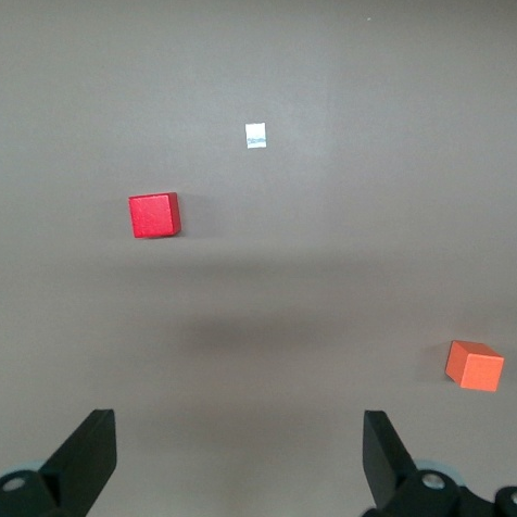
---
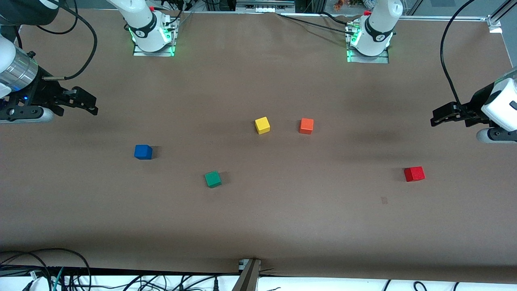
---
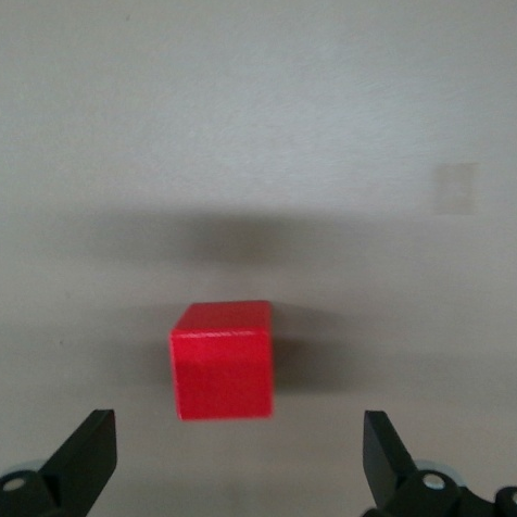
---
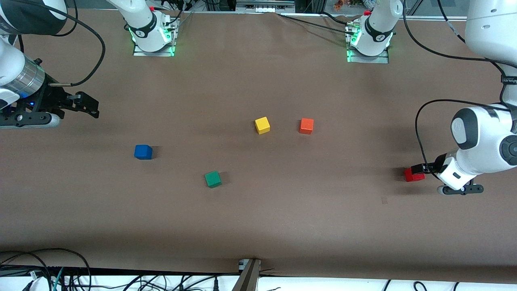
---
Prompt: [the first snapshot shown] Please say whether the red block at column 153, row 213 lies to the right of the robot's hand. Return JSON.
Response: {"value": false}

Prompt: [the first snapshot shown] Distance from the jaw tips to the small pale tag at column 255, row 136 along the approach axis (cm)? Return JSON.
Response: {"value_cm": 39}

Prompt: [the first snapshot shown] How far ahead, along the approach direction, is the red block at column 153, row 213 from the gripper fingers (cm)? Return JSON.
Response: {"value_cm": 34}

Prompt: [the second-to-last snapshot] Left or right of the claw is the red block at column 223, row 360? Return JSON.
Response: {"value": "left"}

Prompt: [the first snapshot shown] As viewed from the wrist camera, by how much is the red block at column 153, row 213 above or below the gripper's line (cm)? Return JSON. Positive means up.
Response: {"up_cm": 9}

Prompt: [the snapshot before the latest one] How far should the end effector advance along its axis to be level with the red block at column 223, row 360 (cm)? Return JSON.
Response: {"value_cm": 4}

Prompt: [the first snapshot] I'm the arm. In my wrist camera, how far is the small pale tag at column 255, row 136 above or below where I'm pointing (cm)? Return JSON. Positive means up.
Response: {"up_cm": 19}

